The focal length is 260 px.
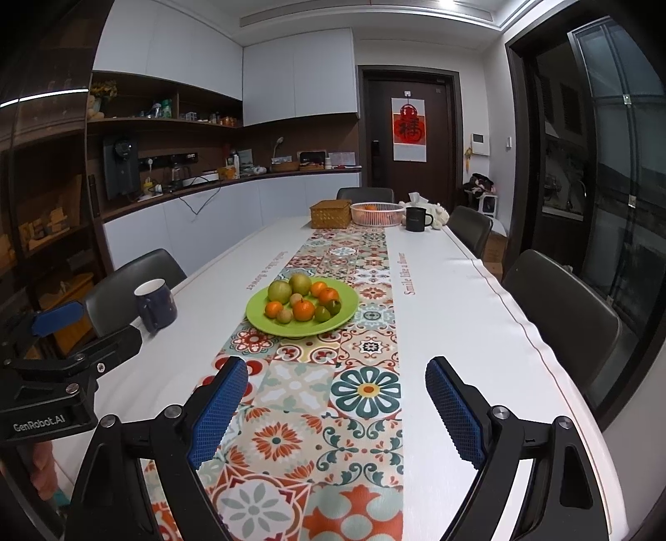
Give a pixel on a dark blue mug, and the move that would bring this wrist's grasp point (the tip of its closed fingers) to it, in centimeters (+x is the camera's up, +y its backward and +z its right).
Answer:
(155, 308), offset (-0.8, -29.3, -36.6)

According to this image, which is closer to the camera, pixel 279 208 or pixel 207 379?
pixel 207 379

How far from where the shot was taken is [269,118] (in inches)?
70.73

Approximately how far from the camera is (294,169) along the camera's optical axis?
2090mm

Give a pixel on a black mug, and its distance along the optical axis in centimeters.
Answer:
[416,219], 99.4 centimeters

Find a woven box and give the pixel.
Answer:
(330, 213)

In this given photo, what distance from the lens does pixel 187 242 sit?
126.2 centimetres

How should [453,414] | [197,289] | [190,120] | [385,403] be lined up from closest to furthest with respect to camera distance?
[453,414]
[385,403]
[197,289]
[190,120]

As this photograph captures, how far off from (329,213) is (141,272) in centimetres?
76.4

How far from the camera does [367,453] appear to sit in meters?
0.231

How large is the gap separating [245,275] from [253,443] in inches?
19.92

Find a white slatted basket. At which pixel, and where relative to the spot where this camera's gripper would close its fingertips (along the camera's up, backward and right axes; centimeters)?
(377, 214), offset (34.5, -93.6, 17.2)

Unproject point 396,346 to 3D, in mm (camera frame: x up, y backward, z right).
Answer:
(-95, -394, 95)

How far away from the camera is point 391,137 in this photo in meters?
2.155

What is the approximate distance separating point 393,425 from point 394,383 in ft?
0.228

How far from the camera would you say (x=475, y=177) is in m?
1.942

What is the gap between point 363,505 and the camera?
0.577 feet

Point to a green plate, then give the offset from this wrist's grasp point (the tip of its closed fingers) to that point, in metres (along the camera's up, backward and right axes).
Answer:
(258, 321), offset (-0.025, -0.314, -0.142)

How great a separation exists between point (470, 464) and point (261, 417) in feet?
0.823

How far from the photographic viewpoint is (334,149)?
2.124 metres

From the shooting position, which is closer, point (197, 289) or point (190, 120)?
point (197, 289)

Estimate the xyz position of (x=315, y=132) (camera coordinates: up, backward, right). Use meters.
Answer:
(1.423, -2.067, -0.196)
